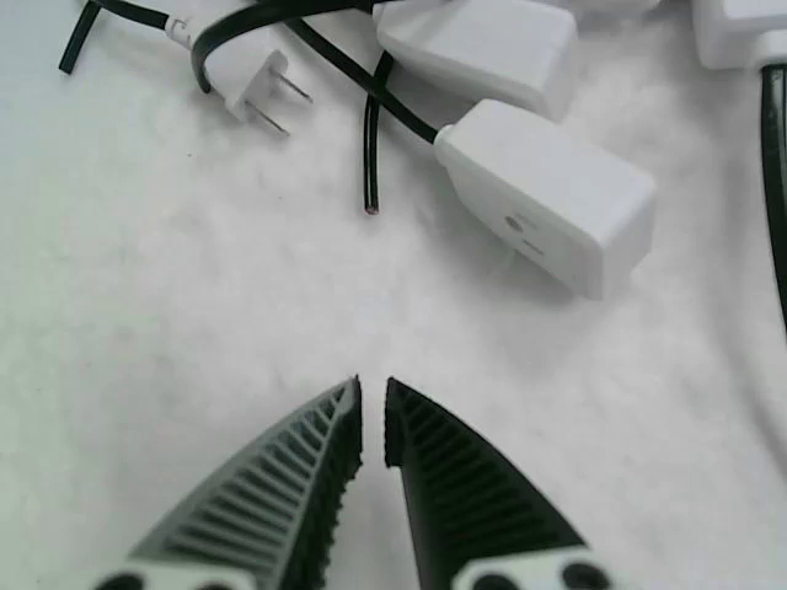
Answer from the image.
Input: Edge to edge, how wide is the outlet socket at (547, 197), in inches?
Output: 1.1 in.
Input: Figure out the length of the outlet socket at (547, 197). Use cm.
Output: 5.3 cm.
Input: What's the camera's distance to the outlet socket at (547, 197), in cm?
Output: 11.6 cm.
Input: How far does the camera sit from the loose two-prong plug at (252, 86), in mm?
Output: 165 mm.
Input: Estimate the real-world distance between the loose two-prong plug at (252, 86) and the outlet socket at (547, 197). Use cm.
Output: 9.6 cm.
